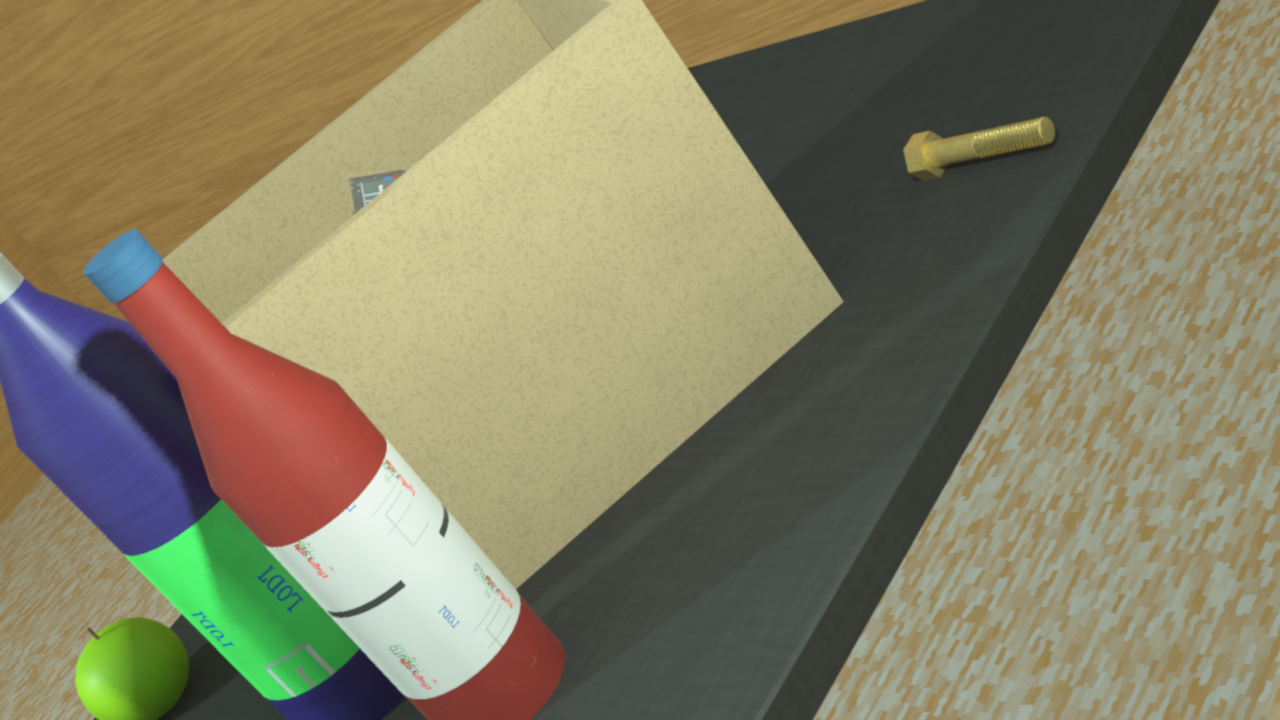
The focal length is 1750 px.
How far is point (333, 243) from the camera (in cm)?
88.5
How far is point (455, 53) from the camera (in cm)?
107.9
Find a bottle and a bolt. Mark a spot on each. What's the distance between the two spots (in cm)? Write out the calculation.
Bottle: pixel (340, 507), depth ≈ 80.1 cm
Bolt: pixel (971, 146), depth ≈ 102.6 cm
Gap across the image ≈ 38.3 cm
Depth gap = 102.6 − 80.1 = 22.5 cm
Total distance = √(gap across the image² + depth gap²) = √(38.3² + 22.5²) = 44.4 cm
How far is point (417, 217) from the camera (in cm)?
89.8
